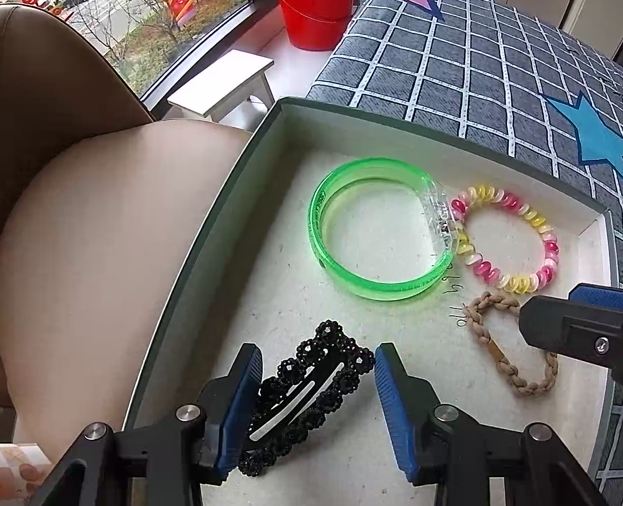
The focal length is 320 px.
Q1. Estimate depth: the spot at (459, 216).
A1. About 157 mm from the camera.

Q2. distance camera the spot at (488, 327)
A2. Looks like 140 mm.

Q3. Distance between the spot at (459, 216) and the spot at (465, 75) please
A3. Approximately 160 mm.

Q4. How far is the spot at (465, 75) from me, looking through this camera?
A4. Roughly 225 mm.

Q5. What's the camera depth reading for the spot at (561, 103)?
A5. I'd estimate 217 mm.

